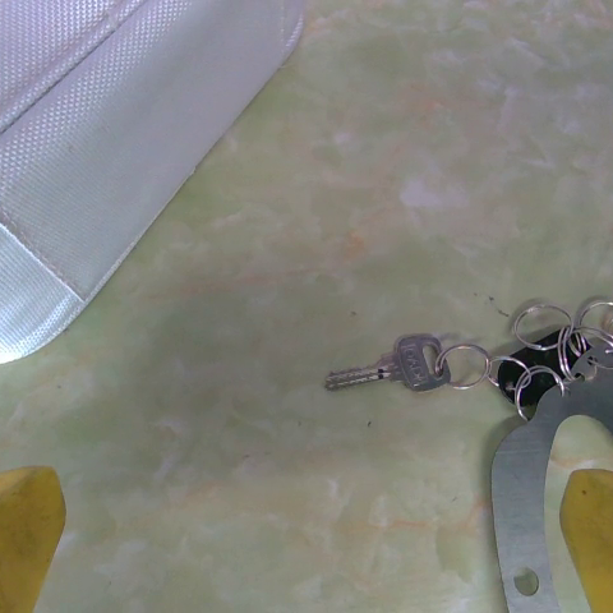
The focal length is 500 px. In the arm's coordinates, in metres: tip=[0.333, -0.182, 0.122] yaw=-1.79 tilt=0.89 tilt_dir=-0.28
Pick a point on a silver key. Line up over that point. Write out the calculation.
Silver key: pixel (388, 367)
Where the gripper would land: (291, 483)
Error right in the image ≈ 0.041 m
Error up in the image ≈ 0.048 m
Image right, in the arm's axes = (cos(yaw), sin(yaw)) = (cos(-1.79), sin(-1.79)) = (-0.217, -0.976)
Image up, in the arm's axes = (-sin(yaw), cos(yaw)) = (0.976, -0.217)
Move = error right × image right + error up × image up = 0.041 × (-0.217, -0.976) + 0.048 × (0.976, -0.217) = (0.038, -0.050) m
Goal = tip + move = (0.333, -0.182) + (0.038, -0.050) = (0.371, -0.232) m
Length of the move = √(0.038² + (-0.050)²) = 0.063 m
Lined up to begin with (within 0.02 m)? 0.063 ≥ 0.02, so no
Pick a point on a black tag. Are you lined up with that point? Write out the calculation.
Black tag: pixel (515, 378)
Where the gripper would land: (291, 483)
Error right in the image ≈ 0.095 m
Error up in the image ≈ 0.044 m
Image right, in the arm's axes = (cos(yaw), sin(yaw)) = (cos(-1.79), sin(-1.79)) = (-0.217, -0.976)
Image up, in the arm's axes = (-sin(yaw), cos(yaw)) = (0.976, -0.217)
Move = error right × image right + error up × image up = 0.095 × (-0.217, -0.976) + 0.044 × (0.976, -0.217) = (0.022, -0.102) m
Goal = tip + move = (0.333, -0.182) + (0.022, -0.102) = (0.355, -0.284) m
Length of the move = √(0.022² + (-0.102)²) = 0.104 m
Lined up (within 0.02 m)? 0.104 ≥ 0.02, so no
